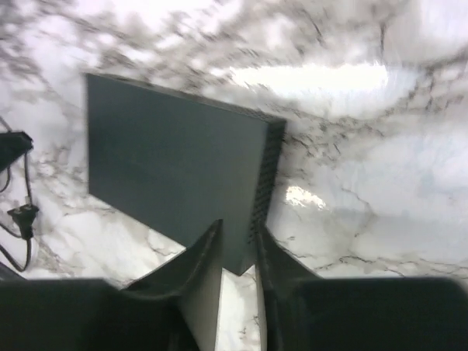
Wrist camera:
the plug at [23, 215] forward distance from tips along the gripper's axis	128 millimeters
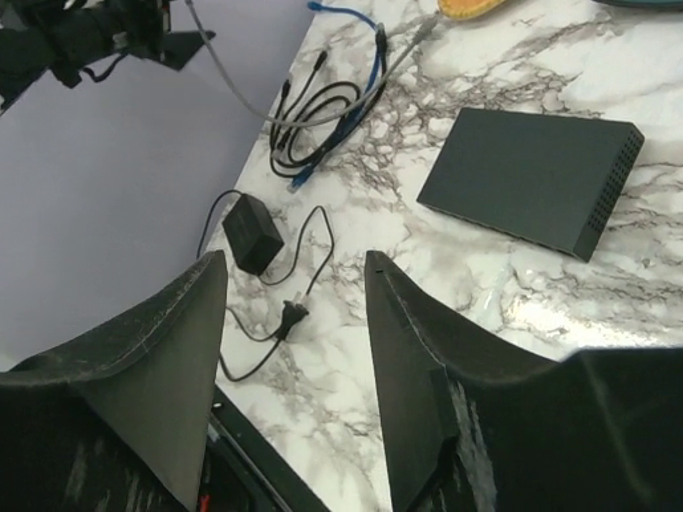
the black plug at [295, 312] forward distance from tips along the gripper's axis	185 millimeters
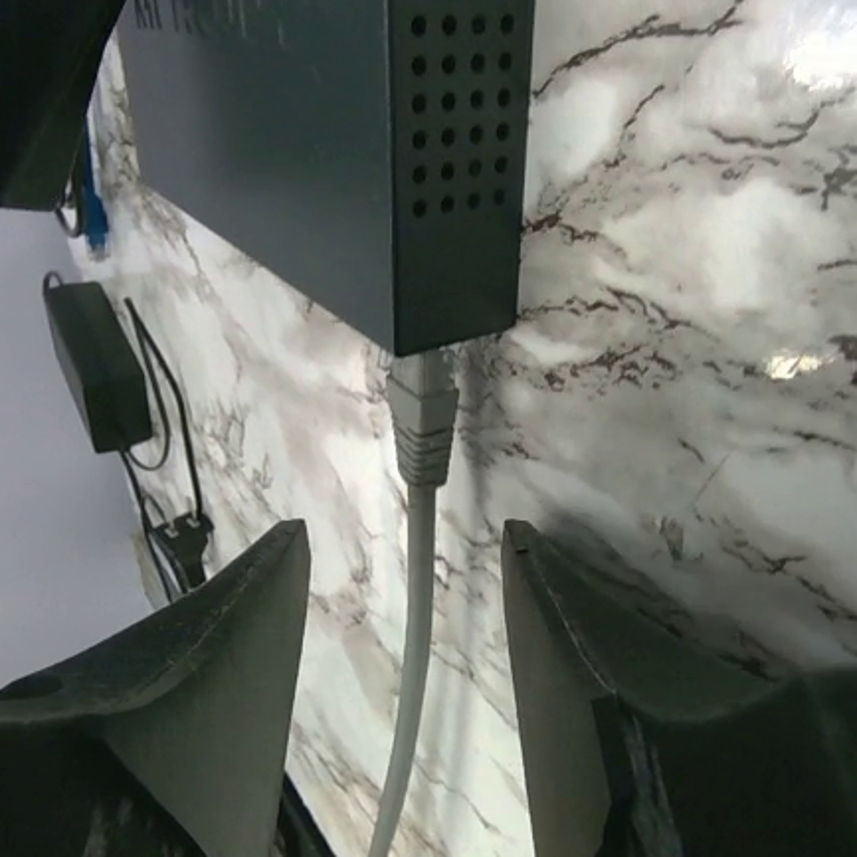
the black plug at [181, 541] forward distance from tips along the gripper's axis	141 millimeters
